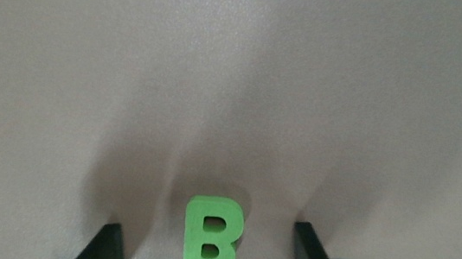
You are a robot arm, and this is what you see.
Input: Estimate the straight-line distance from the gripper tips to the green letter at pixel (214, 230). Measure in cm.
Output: About 2.7 cm straight-line.
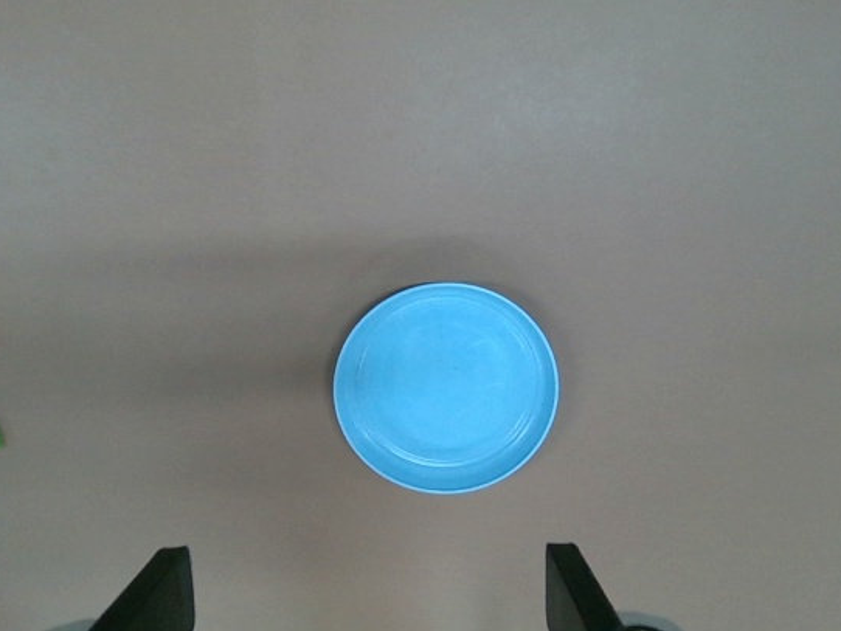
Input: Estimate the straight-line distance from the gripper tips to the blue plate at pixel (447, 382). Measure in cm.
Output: About 38.2 cm straight-line.
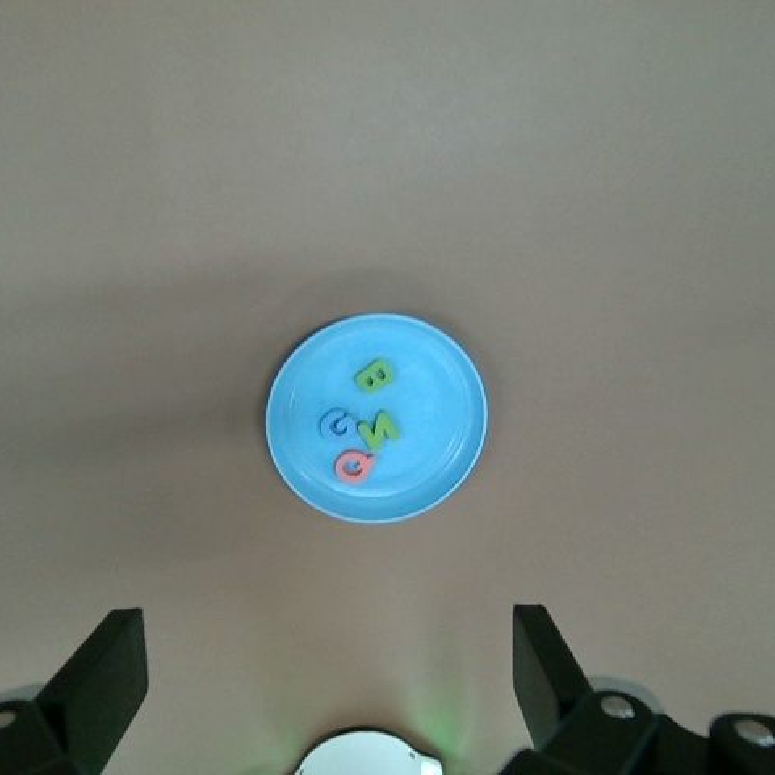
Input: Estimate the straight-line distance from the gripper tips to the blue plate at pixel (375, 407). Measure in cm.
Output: About 40.8 cm straight-line.
